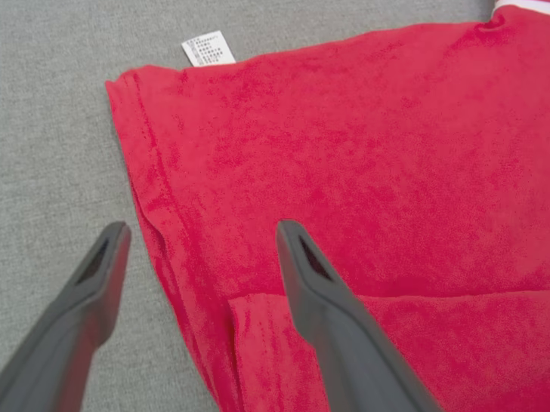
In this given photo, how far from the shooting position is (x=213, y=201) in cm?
17.7

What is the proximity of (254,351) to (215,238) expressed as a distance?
4.9cm

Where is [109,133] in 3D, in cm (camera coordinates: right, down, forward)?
(-8.4, -3.7, 17.8)

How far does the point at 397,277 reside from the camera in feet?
0.61

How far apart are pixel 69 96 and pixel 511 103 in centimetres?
25.6

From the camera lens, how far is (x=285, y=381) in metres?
0.15

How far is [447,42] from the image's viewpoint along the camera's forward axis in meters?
0.26

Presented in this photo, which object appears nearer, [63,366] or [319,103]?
[63,366]

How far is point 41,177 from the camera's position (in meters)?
0.16

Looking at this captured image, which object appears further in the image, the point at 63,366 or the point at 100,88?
the point at 100,88

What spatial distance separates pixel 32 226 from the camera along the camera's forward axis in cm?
15.2

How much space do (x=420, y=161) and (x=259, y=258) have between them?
10.4cm

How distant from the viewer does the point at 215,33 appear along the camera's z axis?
225 mm

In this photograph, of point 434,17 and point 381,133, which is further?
point 434,17

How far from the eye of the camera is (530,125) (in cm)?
24.3

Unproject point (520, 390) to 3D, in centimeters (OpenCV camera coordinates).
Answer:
(9.8, 7.4, 17.8)

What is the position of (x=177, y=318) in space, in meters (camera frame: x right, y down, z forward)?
(-0.040, 0.046, 0.154)

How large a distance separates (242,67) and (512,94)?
165 millimetres

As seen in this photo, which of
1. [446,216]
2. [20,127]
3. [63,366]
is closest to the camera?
[63,366]

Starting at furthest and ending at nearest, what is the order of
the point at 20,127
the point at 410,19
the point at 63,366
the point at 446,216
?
the point at 410,19
the point at 446,216
the point at 20,127
the point at 63,366

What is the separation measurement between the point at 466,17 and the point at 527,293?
0.644 feet

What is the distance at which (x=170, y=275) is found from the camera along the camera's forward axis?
16.0 centimetres

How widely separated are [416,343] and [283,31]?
18.7 centimetres
